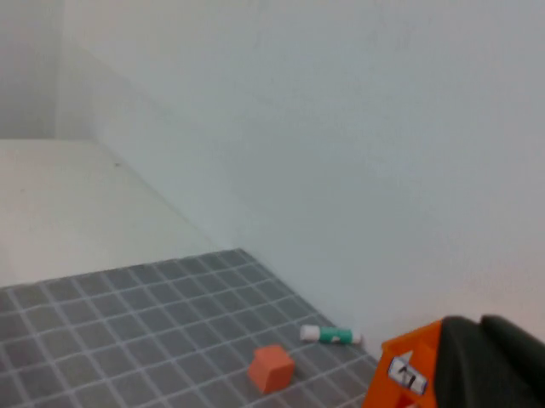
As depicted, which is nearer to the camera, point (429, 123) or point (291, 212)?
point (429, 123)

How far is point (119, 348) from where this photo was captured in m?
0.600

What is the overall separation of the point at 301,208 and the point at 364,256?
0.125 m

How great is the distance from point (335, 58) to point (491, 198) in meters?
0.270

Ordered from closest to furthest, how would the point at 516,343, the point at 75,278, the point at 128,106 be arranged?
the point at 516,343, the point at 75,278, the point at 128,106

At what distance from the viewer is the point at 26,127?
4.175 feet

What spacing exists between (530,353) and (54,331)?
1.942 ft

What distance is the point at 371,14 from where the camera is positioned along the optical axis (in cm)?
63.3

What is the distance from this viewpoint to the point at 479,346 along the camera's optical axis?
98 mm

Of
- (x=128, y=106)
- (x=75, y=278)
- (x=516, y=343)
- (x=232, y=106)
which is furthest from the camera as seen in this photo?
(x=128, y=106)

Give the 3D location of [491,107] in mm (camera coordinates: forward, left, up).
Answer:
(547, -232, 113)

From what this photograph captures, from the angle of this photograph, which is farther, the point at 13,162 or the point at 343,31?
the point at 13,162

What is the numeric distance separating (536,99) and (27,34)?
107.7 cm

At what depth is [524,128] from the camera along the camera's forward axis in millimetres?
528

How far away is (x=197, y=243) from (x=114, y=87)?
432 mm

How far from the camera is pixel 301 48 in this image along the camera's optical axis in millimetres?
721

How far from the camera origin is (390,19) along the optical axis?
616 mm

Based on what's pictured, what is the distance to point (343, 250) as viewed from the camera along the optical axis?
2.360 ft

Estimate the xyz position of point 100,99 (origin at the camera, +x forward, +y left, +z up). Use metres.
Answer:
(1.132, 0.372, 0.251)

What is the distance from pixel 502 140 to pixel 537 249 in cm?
11.8

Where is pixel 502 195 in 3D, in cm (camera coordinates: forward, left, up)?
(55.3, -24.6, 2.1)

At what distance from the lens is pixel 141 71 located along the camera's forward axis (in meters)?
1.006

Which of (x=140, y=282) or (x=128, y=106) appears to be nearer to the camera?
(x=140, y=282)
